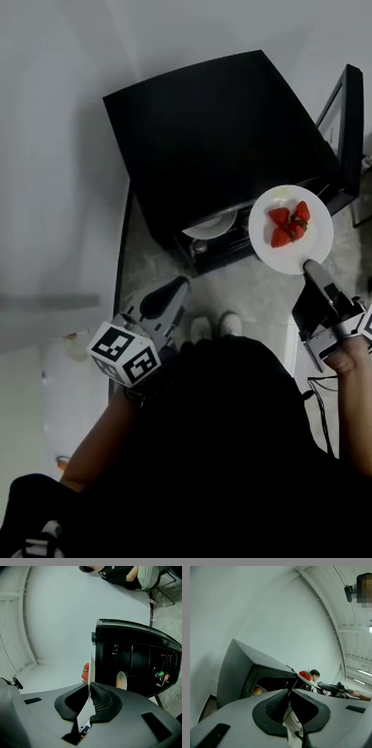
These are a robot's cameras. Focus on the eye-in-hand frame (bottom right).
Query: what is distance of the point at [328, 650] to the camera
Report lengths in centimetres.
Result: About 153.3 cm.
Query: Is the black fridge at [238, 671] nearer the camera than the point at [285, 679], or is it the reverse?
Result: The black fridge at [238, 671] is closer to the camera.
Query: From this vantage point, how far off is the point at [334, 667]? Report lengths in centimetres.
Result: Its depth is about 206.7 cm.
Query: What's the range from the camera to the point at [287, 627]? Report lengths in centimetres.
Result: Looks like 89.7 cm.
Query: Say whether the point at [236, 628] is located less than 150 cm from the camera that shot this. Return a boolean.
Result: true
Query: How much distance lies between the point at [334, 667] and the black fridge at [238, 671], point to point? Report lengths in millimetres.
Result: The distance is about 3114 mm.
